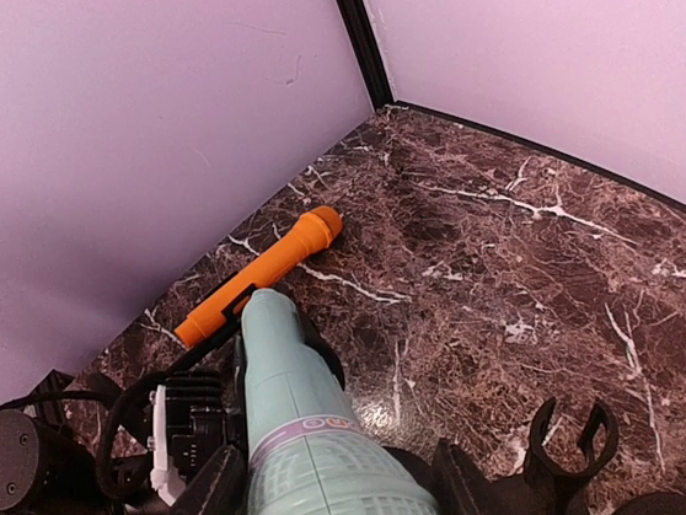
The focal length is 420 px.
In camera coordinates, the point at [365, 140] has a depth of 64 cm.
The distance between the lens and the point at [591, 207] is 43 cm.
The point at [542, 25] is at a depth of 40 cm.
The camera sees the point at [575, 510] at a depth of 24 cm.
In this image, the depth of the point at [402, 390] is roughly 37 cm.
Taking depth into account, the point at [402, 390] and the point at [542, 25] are 43 cm apart.
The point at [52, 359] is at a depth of 53 cm.
